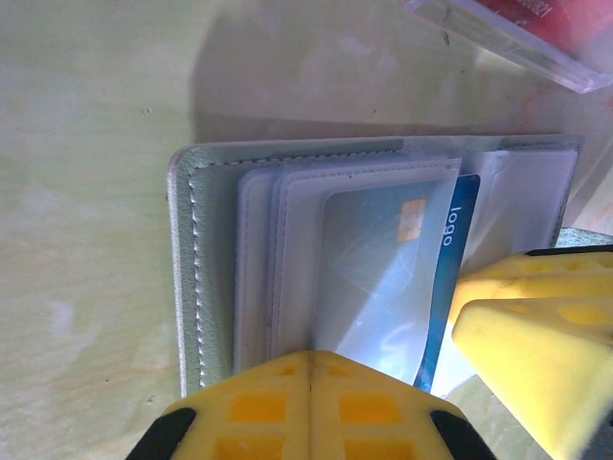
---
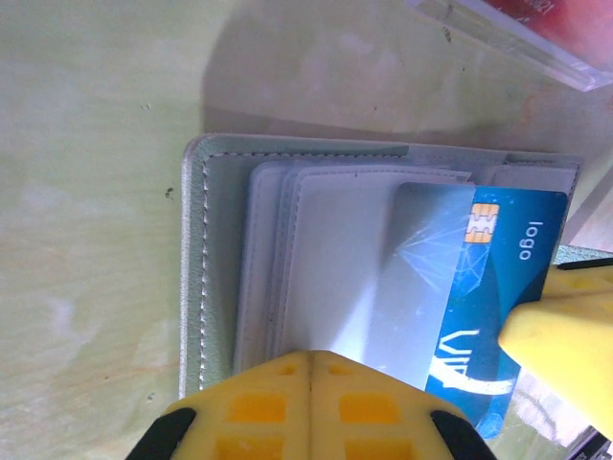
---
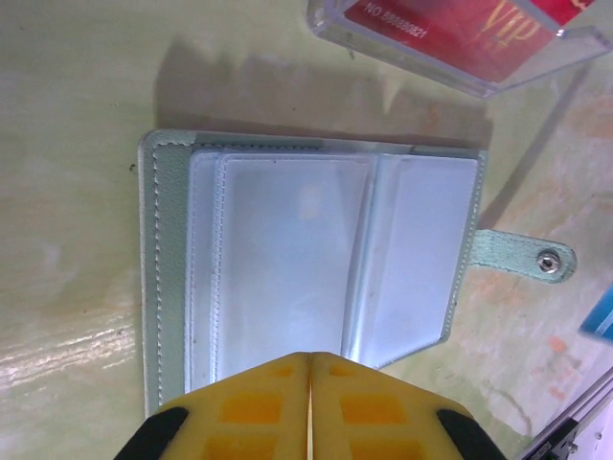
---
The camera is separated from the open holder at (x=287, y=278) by twelve centimetres.
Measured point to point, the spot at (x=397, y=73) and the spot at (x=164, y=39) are eight centimetres apart.
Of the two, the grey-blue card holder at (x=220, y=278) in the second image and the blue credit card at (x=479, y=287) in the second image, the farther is the blue credit card.
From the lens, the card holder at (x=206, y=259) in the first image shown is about seven centimetres away.
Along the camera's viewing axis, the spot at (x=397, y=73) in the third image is fourteen centimetres out.
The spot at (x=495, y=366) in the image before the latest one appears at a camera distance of twelve centimetres.
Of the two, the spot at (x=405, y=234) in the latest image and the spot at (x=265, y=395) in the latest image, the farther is the spot at (x=405, y=234) in the latest image.
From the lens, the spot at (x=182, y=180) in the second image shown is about seven centimetres away.
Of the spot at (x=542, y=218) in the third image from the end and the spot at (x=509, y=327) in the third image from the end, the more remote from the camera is the spot at (x=542, y=218) in the third image from the end.
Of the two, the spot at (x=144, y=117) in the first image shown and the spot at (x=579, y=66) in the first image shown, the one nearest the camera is the spot at (x=144, y=117) in the first image shown.
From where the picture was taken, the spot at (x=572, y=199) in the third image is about twenty-seven centimetres away.
